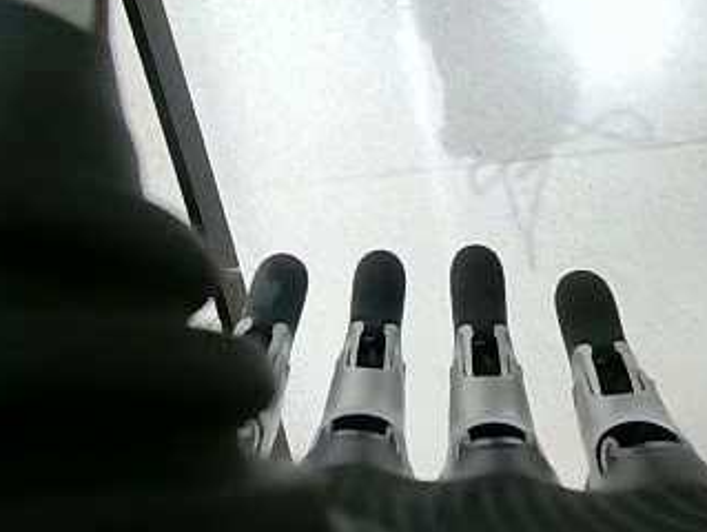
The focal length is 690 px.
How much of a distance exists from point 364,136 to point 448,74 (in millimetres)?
97

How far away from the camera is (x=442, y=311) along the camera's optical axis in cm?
67.9

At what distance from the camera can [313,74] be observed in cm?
60.0

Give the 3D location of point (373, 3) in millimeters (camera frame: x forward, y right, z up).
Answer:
(555, 16, 219)

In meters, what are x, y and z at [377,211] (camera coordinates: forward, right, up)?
(0.647, 0.023, 0.051)

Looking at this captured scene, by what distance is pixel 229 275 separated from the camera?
0.705m

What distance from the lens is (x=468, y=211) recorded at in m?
0.622

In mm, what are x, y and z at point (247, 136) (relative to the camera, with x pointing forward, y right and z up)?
(646, -100, 121)

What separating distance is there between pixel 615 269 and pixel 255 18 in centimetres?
38.4

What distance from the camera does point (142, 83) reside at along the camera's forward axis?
1.835 ft

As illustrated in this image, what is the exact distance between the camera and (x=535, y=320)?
656 millimetres

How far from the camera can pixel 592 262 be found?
61.2 centimetres

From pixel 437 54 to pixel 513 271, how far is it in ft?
0.693

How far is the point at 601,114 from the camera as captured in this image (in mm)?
548

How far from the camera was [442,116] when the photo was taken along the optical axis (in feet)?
1.924

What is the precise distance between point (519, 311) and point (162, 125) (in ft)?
1.184

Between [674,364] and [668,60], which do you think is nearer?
[668,60]

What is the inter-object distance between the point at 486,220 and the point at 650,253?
0.141m

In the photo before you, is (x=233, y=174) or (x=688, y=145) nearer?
(x=688, y=145)

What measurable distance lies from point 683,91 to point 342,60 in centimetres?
28.2
